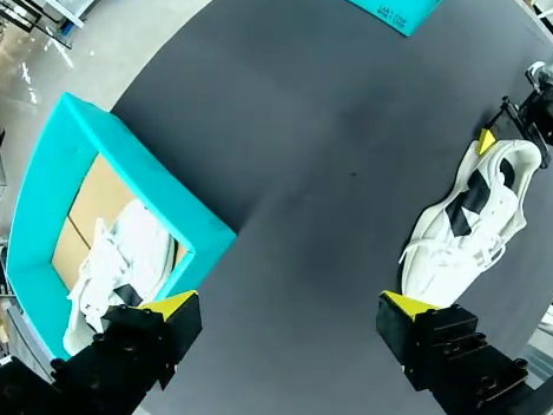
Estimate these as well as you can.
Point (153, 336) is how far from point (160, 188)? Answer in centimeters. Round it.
Roughly 22 centimetres in a straight line.
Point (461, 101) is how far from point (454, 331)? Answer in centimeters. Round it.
Roughly 40 centimetres in a straight line.
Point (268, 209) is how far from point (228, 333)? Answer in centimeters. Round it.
Roughly 20 centimetres in a straight line.
